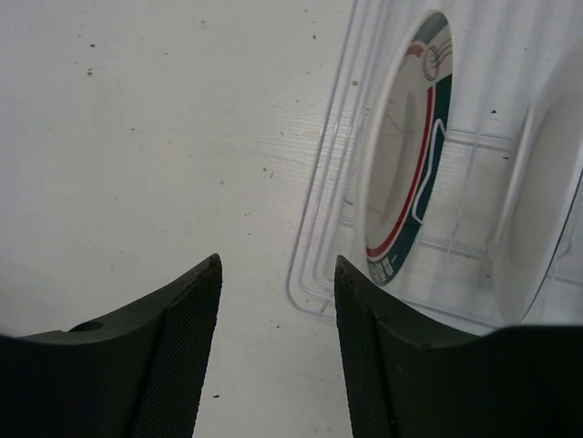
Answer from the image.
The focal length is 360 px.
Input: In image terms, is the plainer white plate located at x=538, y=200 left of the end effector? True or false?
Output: False.
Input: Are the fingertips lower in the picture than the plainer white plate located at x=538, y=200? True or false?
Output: True.
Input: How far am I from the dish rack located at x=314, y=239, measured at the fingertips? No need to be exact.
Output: 25 cm.
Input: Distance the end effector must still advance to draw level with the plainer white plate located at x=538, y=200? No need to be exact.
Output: 4 cm.
